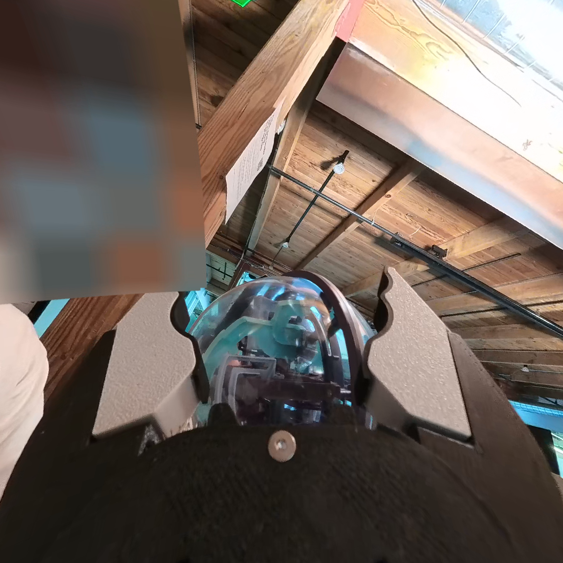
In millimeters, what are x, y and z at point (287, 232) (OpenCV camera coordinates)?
(123, -965, 4613)

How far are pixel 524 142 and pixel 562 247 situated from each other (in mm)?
700

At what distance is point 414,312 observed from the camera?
0.09m

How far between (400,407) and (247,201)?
4450mm

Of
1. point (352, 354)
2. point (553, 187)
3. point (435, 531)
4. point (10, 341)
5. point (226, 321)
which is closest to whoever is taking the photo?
point (435, 531)

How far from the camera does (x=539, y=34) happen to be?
3.207ft

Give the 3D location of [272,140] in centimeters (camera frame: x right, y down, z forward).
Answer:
(-3.9, -59.9, 100.3)

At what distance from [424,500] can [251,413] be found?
0.09 metres

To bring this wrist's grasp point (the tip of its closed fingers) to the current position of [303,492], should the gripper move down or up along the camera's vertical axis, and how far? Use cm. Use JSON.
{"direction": "down", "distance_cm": 5.3}

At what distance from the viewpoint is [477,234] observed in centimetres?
281.1

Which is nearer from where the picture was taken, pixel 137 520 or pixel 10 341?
pixel 137 520

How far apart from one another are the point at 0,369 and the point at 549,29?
1.92 metres

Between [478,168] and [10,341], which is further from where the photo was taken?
[478,168]

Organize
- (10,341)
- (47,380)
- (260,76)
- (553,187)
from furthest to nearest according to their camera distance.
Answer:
(553,187) → (260,76) → (47,380) → (10,341)

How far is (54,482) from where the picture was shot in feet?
0.16

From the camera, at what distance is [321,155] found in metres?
2.86

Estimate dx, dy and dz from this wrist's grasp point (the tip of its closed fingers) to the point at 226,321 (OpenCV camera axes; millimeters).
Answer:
(-36, 40, 2)

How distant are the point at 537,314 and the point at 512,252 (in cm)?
98.3

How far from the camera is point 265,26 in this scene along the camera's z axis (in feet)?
6.51

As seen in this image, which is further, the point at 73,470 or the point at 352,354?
the point at 352,354

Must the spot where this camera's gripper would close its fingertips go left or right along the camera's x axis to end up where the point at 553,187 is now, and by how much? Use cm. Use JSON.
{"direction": "right", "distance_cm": 189.3}

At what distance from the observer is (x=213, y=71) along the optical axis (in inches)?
97.71

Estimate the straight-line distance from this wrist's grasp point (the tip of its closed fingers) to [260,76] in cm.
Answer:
106.4

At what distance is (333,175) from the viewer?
302.9cm

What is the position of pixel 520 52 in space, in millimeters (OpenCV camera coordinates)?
(1056, -1010, 1042)

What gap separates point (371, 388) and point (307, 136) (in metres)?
3.14

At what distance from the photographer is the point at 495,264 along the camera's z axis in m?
3.22
